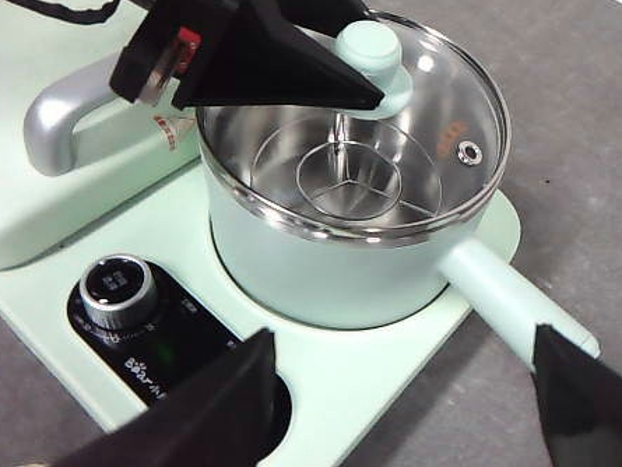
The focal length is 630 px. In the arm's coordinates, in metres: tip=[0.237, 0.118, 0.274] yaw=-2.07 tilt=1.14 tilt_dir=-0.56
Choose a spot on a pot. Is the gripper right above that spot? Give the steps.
Pot: at (351, 178)
Going straight down, the gripper lands: below the image
Gap right in the image ≈ -0.011 m
Gap up in the image ≈ 0.182 m
Image right, in the arm's axes = (cos(yaw), sin(yaw)) = (cos(-2.07), sin(-2.07)) = (-0.479, -0.878)
Image up, in the arm's axes = (-sin(yaw), cos(yaw)) = (0.878, -0.479)
Move = gap right × image right + gap up × image up = -0.011 × (-0.479, -0.878) + 0.182 × (0.878, -0.479) = (0.165, -0.078) m
Goal = tip + move = (0.237, 0.118) + (0.165, -0.078) = (0.402, 0.040) m
Distance to move = √(0.165² + (-0.078)²) = 0.183 m
Lined up (within 0.02 m)? 0.183 ≥ 0.02, so no
